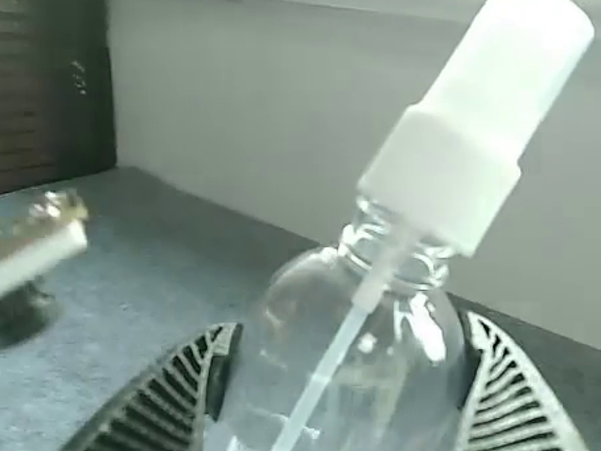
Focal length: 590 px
Q1. What distance is the surface at (x=27, y=360) from the camera at?
1) 44.0 cm
2) 130.6 cm
3) 75.8 cm
A1. 1

Q2. What distance is the surface at (x=201, y=4) from the camera at?
1) 94.7 cm
2) 65.9 cm
A2. 2

Q3. What distance is the surface at (x=321, y=292) from the camera at?
1) 10.2 cm
2) 1.4 cm
3) 2.7 cm
4) 5.2 cm
A3. 1

Q4. What distance is the surface at (x=543, y=222) from the camera at?
1) 48.2 cm
2) 76.6 cm
3) 30.3 cm
4) 19.1 cm
A4. 1

Q5. What distance is the surface at (x=309, y=17) from the camera at?
1) 57.5 cm
2) 30.8 cm
3) 200.1 cm
4) 107.2 cm
A5. 1

Q6. What distance is the surface at (x=259, y=27) from the camera at?
1) 13.6 cm
2) 28.9 cm
3) 61.7 cm
A6. 3

